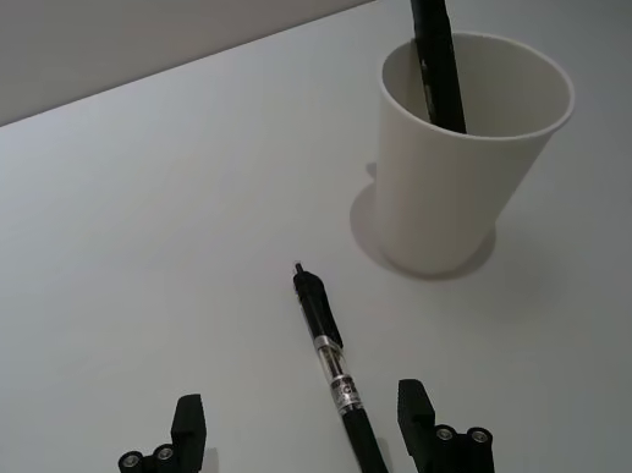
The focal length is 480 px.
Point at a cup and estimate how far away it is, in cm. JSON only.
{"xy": [445, 183], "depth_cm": 22.2}
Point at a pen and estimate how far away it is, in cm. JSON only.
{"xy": [309, 289], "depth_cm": 27.9}
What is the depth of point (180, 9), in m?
0.410
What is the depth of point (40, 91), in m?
0.392
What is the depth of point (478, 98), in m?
0.255
